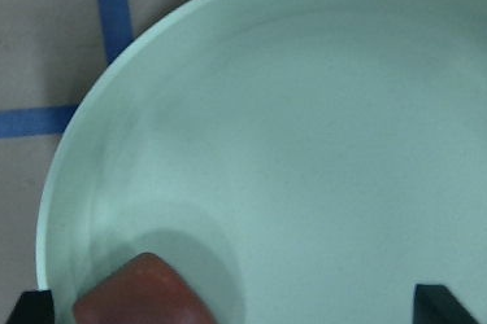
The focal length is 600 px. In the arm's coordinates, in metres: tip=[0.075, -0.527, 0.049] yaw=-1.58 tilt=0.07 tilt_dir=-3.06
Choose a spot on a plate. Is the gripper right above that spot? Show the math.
Plate: at (344, 130)
Spot straight below the gripper: (218, 226)
Offset right in the image ≈ 0.044 m
Offset up in the image ≈ 0.033 m
Image right, in the arm's axes = (cos(yaw), sin(yaw)) = (cos(-1.58), sin(-1.58)) = (-0.009, -1.000)
Image up, in the arm's axes = (-sin(yaw), cos(yaw)) = (1.000, -0.009)
Move = offset right × image right + offset up × image up = 0.044 × (-0.009, -1.000) + 0.033 × (1.000, -0.009) = (0.033, -0.044) m
Goal = tip + move = (0.075, -0.527) + (0.033, -0.044) = (0.108, -0.571) m
Distance to move = √(0.033² + (-0.044)²) = 0.055 m
Lined up (within 0.02 m)? 0.055 ≥ 0.02, so no
